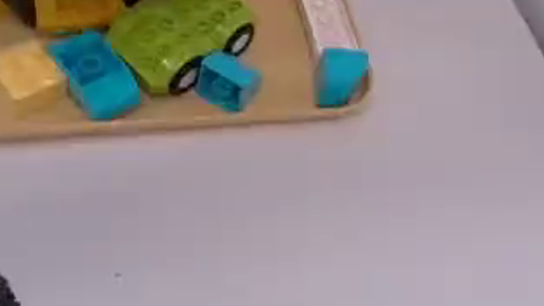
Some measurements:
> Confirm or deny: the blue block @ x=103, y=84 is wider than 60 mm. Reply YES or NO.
NO.
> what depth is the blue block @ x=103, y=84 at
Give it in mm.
Around 406 mm.
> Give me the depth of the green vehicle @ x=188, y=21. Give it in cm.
Around 45.3 cm.
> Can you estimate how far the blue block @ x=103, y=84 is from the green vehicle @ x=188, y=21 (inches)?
Around 2.9 in.
